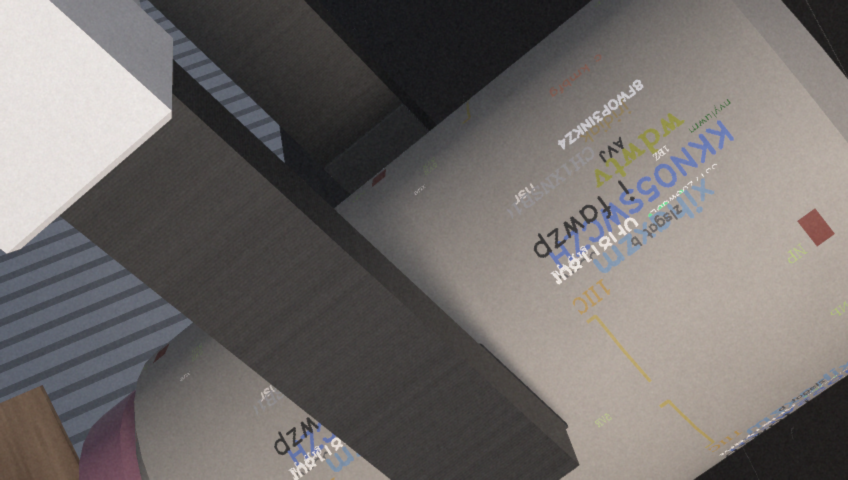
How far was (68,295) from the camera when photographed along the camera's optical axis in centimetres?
191.9

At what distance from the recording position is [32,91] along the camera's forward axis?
13.4 centimetres

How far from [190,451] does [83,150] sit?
0.305 ft

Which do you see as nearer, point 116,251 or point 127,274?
point 116,251

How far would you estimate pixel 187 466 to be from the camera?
0.218m

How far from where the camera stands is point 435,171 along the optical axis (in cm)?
21.5

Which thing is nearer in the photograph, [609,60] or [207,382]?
[609,60]

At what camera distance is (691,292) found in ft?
0.635

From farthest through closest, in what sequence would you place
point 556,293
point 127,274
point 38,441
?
point 127,274 > point 38,441 > point 556,293

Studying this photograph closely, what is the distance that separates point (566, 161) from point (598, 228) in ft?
0.040

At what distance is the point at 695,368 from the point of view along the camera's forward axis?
0.651 ft

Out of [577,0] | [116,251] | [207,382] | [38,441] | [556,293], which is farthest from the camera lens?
[38,441]

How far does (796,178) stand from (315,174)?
0.526 meters

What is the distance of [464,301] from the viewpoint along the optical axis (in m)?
0.202

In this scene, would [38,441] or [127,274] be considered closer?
[38,441]

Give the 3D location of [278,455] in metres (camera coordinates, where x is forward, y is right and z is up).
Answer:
(0.211, -0.024, -0.036)

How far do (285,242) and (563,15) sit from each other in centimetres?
26.4

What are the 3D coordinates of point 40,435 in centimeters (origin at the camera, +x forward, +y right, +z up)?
(70.3, -21.2, -10.8)

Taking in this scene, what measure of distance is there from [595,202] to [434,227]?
28mm

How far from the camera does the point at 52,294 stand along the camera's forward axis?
6.305 feet

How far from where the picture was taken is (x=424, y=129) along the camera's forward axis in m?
0.259

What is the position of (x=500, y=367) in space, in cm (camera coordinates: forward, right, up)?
(18.9, 1.1, -1.9)
